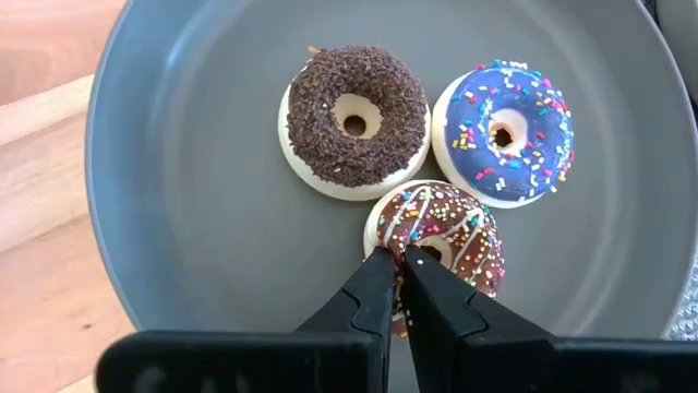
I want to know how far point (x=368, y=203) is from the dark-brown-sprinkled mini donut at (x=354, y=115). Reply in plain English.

approx 2.9 centimetres

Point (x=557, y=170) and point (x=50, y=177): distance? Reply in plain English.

About 16.3 centimetres apart.

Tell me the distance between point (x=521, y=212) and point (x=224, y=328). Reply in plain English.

They're about 10.7 centimetres apart.

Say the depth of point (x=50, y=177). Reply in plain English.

Looks like 10.9 centimetres.

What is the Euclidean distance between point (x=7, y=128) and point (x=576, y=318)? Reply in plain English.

About 19.8 centimetres.

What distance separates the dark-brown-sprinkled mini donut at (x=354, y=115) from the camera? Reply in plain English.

It's 11.5 centimetres away.

